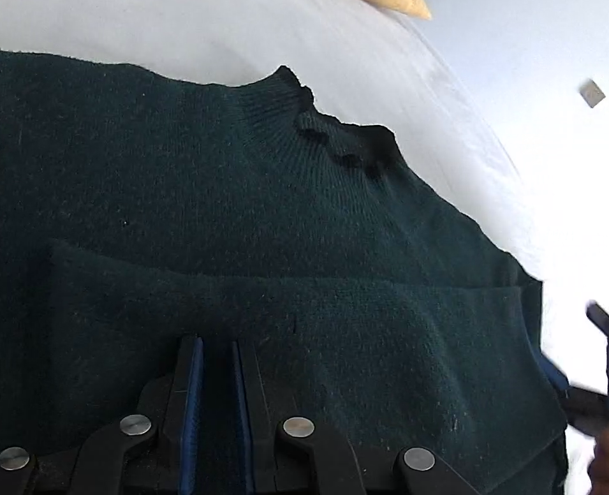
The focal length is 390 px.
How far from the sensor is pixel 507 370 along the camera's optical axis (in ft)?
0.844

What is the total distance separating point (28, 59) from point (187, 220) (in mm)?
104

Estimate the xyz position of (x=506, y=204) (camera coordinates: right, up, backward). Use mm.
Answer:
(301, 62, -529)

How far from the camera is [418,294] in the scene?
0.221 m

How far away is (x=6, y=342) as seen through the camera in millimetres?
89

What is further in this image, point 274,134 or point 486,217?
point 486,217

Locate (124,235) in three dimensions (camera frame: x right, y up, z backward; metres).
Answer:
(-0.062, 0.004, -0.128)

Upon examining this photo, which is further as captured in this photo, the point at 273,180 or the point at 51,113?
the point at 273,180

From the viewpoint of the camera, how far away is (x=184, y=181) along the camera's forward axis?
15.6 centimetres

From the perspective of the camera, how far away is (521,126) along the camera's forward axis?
1360 mm

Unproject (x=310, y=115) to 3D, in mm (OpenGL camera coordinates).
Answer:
(6, 82, -238)

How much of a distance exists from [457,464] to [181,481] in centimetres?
17.4

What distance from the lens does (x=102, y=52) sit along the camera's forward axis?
181 millimetres

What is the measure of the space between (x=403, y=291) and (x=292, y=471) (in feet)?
0.508

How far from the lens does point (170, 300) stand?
0.413 feet

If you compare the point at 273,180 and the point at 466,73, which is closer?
the point at 273,180

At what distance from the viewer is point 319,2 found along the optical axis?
485 millimetres

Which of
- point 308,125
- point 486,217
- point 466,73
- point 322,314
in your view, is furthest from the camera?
point 466,73

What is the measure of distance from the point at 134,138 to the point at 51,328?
8.7 centimetres

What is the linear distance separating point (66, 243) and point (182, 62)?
157mm

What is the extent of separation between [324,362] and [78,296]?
98 mm

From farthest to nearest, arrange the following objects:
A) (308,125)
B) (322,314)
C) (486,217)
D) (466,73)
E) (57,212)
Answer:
(466,73)
(486,217)
(308,125)
(322,314)
(57,212)

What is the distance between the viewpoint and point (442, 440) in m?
0.179
